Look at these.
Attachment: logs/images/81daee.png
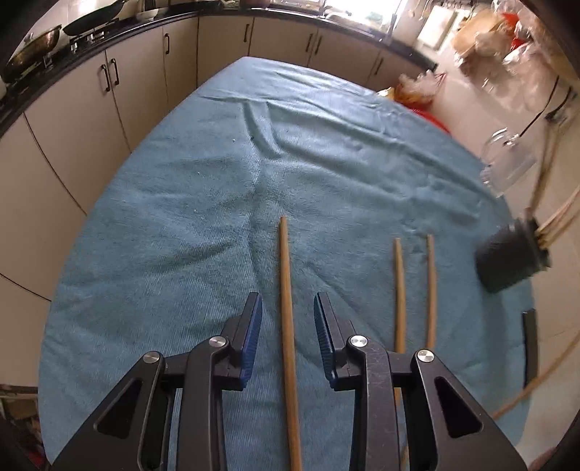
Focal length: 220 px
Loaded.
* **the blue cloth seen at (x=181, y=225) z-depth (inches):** 6
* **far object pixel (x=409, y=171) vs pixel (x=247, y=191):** pixel (x=409, y=171)
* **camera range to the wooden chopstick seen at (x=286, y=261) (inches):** 6
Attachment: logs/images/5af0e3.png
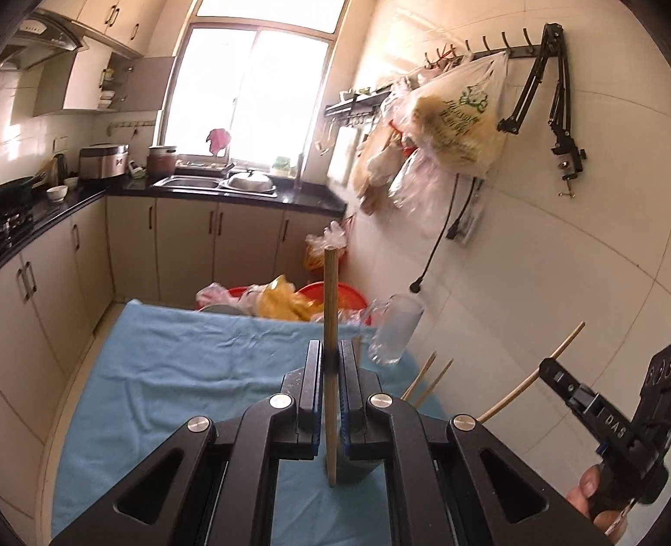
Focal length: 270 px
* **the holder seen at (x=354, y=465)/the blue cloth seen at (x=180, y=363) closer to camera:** holder
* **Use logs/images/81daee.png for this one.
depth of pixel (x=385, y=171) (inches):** 9
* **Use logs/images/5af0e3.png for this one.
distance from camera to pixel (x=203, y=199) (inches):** 50
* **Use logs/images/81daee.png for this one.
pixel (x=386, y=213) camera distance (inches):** 8
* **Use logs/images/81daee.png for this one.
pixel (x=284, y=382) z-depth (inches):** 5
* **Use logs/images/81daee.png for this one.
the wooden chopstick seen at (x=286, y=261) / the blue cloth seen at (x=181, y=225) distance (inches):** 3
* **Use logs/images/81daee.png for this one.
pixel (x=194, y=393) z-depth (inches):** 2
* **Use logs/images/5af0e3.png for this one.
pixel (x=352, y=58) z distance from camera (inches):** 59
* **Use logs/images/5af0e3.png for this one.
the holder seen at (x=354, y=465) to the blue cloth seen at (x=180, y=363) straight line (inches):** 14
